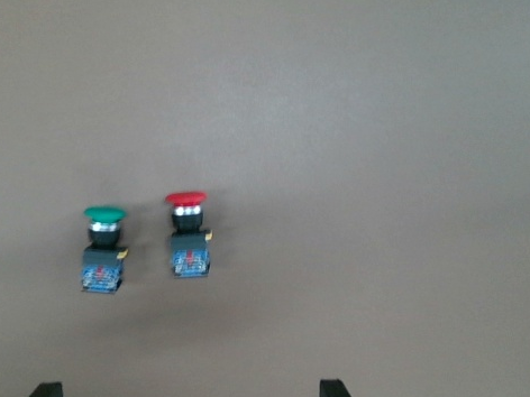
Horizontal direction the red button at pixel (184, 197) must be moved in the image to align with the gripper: right.
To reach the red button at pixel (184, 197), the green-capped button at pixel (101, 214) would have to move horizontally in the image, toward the right.
